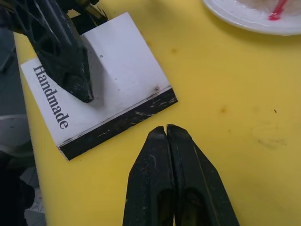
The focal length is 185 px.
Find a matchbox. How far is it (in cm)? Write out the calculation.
Location: (101, 101)
Edges: (41, 114), (154, 57)
Apparent span = √((154 - 41)² + (114 - 57)²) = 127 px
Real span ≈ 8.2 cm
Distance = focal length × real span / apparent span = 185 × 8.2 / 127 = 11.9 cm
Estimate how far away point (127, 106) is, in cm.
11.8
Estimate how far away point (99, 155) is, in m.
0.12
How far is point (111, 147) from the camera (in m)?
0.12
